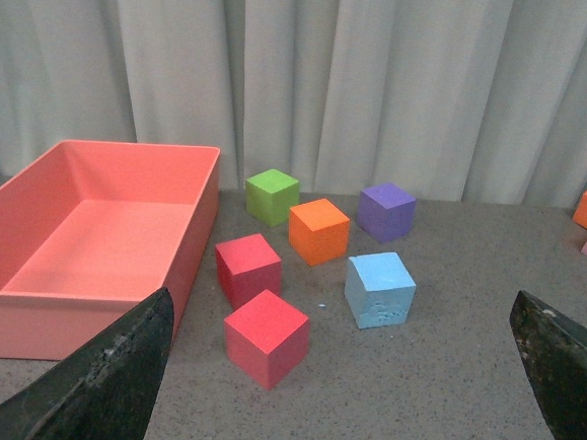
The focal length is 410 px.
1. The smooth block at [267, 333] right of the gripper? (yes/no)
No
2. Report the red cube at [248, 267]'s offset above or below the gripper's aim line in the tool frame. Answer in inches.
Down: 7.7 in
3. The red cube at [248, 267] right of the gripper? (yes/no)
No
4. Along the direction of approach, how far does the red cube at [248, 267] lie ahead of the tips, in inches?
~11.5 in
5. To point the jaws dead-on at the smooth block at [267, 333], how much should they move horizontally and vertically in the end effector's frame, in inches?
Left: 1.6 in, down: 8.0 in
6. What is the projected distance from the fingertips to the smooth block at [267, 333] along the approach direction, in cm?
~19.8 cm
